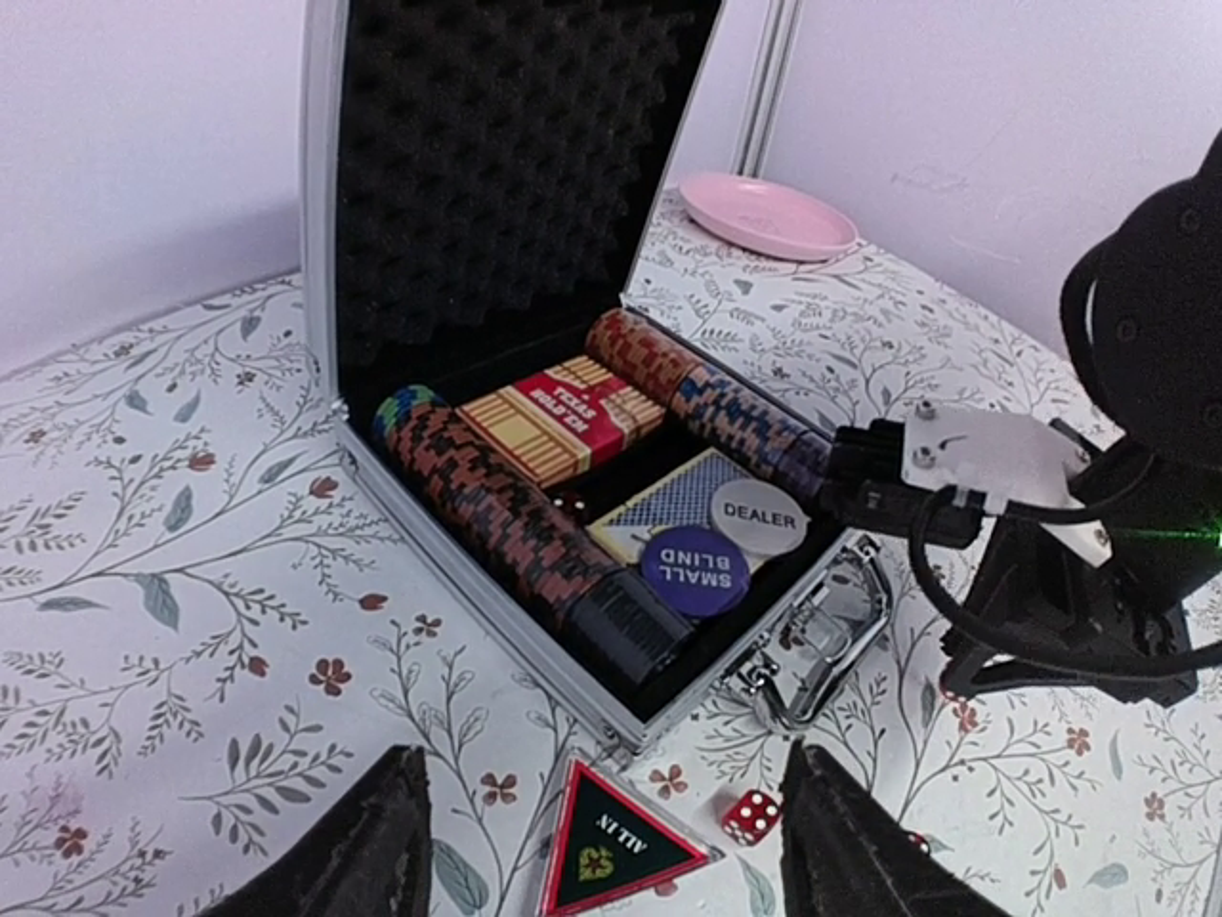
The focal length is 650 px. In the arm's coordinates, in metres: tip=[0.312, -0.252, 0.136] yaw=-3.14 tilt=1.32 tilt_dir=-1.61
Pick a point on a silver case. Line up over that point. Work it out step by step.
Silver case: at (531, 648)
Going straight down, the gripper lands at: (545, 905)
Error right in the picture: about -0.011 m
Error up in the picture: about 0.094 m
Picture right, in the arm's axes = (cos(yaw), sin(yaw)) = (cos(-3.14), sin(-3.14)) = (-1.000, -0.002)
Picture up, in the arm's axes = (-sin(yaw), cos(yaw)) = (0.002, -1.000)
Move = error right * picture right + error up * picture up = -0.011 * (-1.000, -0.002) + 0.094 * (0.002, -1.000) = (0.011, -0.094) m
New position = tip + move = (0.312, -0.252) + (0.011, -0.094) = (0.323, -0.346) m
Distance to move = sqrt(0.011^2 + (-0.094)^2) = 0.095 m
Lined up before moving (within 0.02 m)? 0.095 >= 0.02, so no
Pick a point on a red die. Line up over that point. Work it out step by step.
Red die: at (753, 816)
Going straight down, the gripper lands at: (545, 905)
Error right in the picture: about 0.073 m
Error up in the picture: about 0.034 m
Picture right, in the arm's axes = (cos(yaw), sin(yaw)) = (cos(-3.14), sin(-3.14)) = (-1.000, -0.002)
Picture up, in the arm's axes = (-sin(yaw), cos(yaw)) = (0.002, -1.000)
Move = error right * picture right + error up * picture up = 0.073 * (-1.000, -0.002) + 0.034 * (0.002, -1.000) = (-0.073, -0.034) m
New position = tip + move = (0.312, -0.252) + (-0.073, -0.034) = (0.239, -0.286) m
Distance to move = sqrt((-0.073)^2 + (-0.034)^2) = 0.081 m
Lined up before moving (within 0.02 m)? 0.081 >= 0.02, so no
